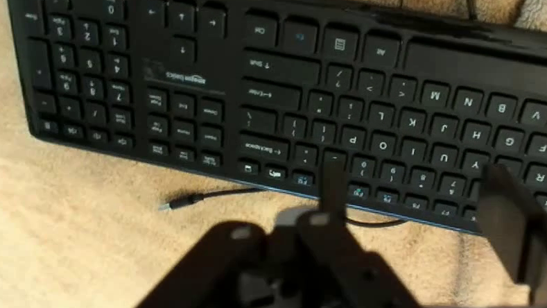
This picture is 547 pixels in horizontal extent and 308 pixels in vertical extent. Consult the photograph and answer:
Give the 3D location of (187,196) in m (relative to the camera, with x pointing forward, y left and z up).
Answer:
(0.408, 0.067, -0.033)

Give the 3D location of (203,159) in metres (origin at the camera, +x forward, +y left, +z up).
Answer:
(0.354, 0.047, -0.004)

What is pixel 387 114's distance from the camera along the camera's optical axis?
0.301 metres

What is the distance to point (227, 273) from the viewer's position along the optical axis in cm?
10.5

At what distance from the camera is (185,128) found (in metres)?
0.346

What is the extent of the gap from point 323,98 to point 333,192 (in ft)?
0.560

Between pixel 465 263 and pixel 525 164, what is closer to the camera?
pixel 525 164

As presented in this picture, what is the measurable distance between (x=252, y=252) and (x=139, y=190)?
0.322m

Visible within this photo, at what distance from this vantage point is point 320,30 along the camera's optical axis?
293 mm

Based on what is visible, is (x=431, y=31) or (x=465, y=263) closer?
(x=431, y=31)

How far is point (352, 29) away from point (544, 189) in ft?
0.497

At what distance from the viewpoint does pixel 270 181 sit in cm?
35.0

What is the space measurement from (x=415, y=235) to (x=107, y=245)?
10.41 inches

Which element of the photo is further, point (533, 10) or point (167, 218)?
point (167, 218)

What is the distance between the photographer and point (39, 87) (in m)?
0.366

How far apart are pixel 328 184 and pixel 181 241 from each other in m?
0.310

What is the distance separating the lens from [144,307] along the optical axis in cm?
9.6

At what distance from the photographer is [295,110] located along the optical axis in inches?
12.53

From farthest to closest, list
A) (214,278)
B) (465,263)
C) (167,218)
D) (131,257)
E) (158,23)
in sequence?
(131,257)
(167,218)
(465,263)
(158,23)
(214,278)

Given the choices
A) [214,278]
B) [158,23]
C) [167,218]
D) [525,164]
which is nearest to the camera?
[214,278]

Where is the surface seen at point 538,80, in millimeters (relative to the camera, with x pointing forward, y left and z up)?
(267, -145, 40)

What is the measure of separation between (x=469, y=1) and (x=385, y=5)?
4.9cm

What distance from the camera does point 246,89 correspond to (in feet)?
1.050
